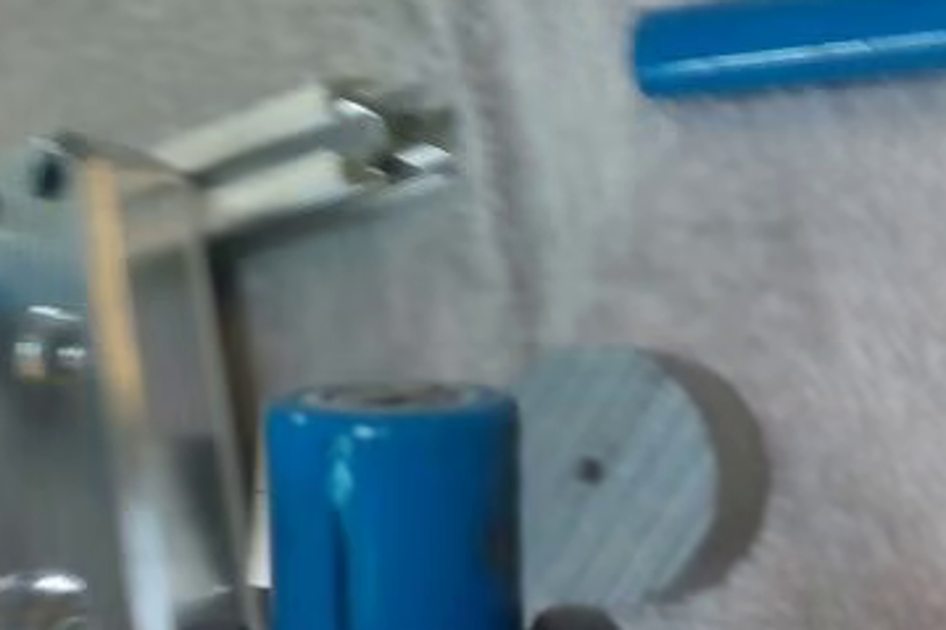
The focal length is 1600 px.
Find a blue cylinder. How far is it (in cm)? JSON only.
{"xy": [393, 481], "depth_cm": 8.8}
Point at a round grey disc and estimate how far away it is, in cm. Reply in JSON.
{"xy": [641, 441], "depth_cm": 29.5}
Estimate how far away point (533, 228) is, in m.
0.344
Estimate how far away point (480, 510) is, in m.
0.090
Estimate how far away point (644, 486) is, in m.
0.294
